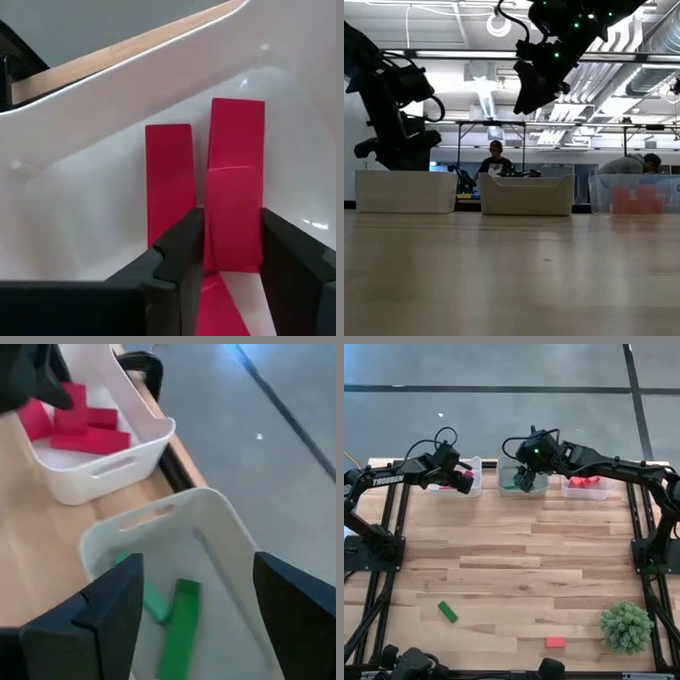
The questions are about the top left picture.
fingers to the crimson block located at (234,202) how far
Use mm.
13mm
